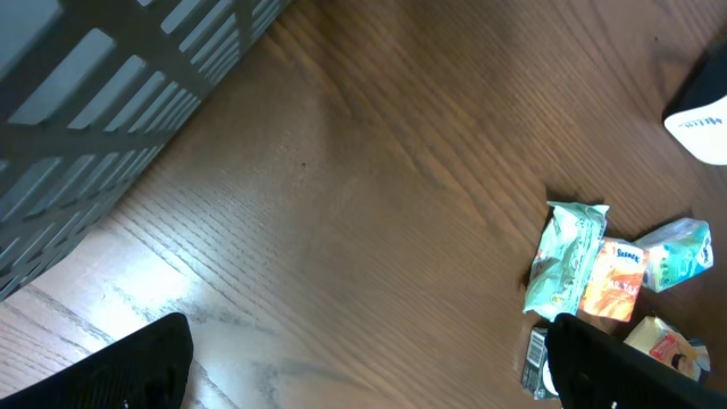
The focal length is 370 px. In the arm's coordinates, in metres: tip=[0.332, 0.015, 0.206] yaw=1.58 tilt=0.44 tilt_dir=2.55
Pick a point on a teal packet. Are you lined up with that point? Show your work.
Teal packet: at (569, 245)
Where the gripper would land: (297, 221)
Error right in the image ≈ 0.239 m
Error up in the image ≈ -0.024 m
Image right, in the arm's axes = (cos(yaw), sin(yaw)) = (cos(1.58), sin(1.58)) = (-0.009, 1.000)
Image up, in the arm's axes = (-sin(yaw), cos(yaw)) = (-1.000, -0.009)
Move = error right × image right + error up × image up = 0.239 × (-0.009, 1.000) + (-0.024) × (-1.000, -0.009) = (0.022, 0.239) m
Target = tip + move = (0.332, 0.015) + (0.022, 0.239) = (0.354, 0.254) m
Length of the move = √(0.022² + 0.239²) = 0.240 m
Lined up (within 0.02 m)? 0.240 ≥ 0.02, so no
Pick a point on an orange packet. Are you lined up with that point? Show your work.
Orange packet: at (621, 260)
Where the gripper would land: (297, 221)
Error right in the image ≈ 0.301 m
Error up in the image ≈ -0.042 m
Image right, in the arm's axes = (cos(yaw), sin(yaw)) = (cos(1.58), sin(1.58)) = (-0.009, 1.000)
Image up, in the arm's axes = (-sin(yaw), cos(yaw)) = (-1.000, -0.009)
Move = error right × image right + error up × image up = 0.301 × (-0.009, 1.000) + (-0.042) × (-1.000, -0.009) = (0.039, 0.301) m
Target = tip + move = (0.332, 0.015) + (0.039, 0.301) = (0.371, 0.316) m
Length of the move = √(0.039² + 0.301²) = 0.304 m
Lined up (within 0.02 m)? 0.304 ≥ 0.02, so no
